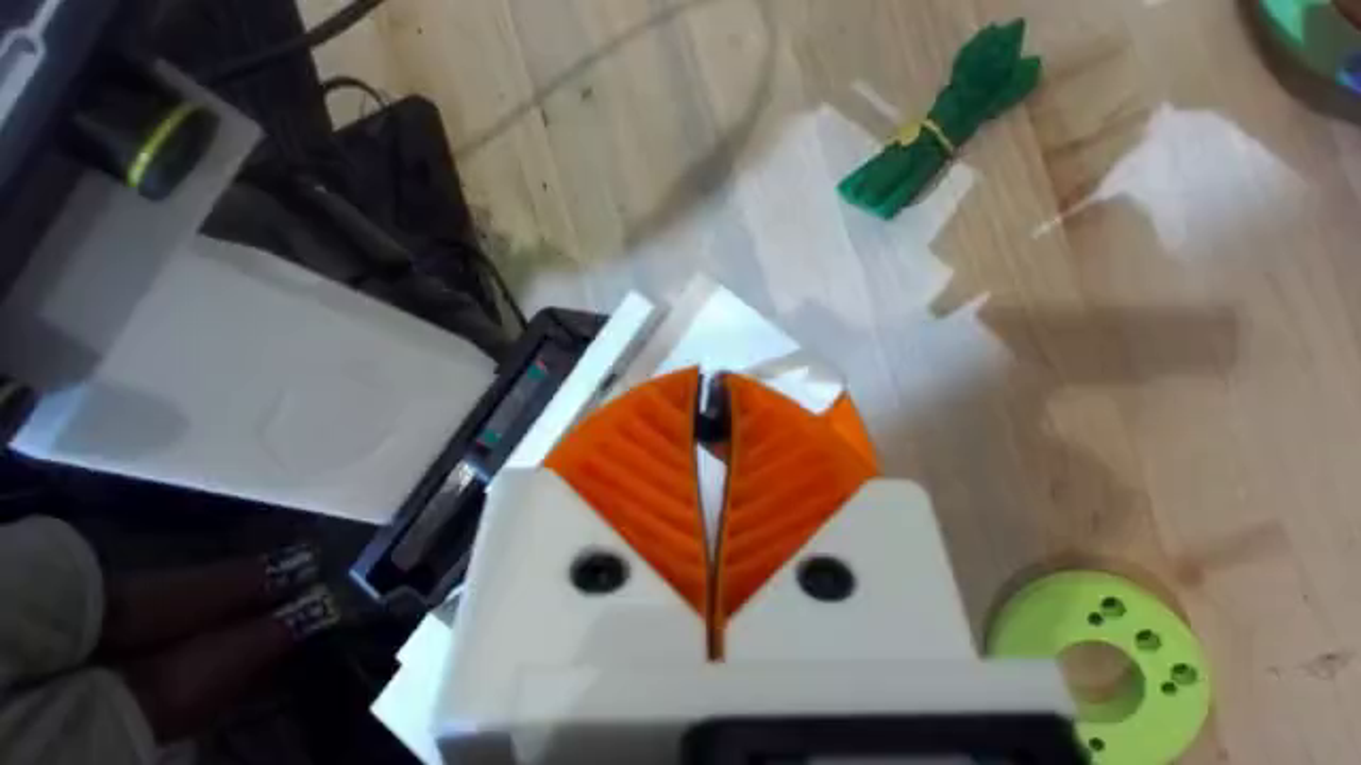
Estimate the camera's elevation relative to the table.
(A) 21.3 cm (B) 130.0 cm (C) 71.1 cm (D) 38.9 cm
D

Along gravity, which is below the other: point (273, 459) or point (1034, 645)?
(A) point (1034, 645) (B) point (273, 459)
A

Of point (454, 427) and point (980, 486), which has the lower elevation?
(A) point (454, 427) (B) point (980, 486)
B

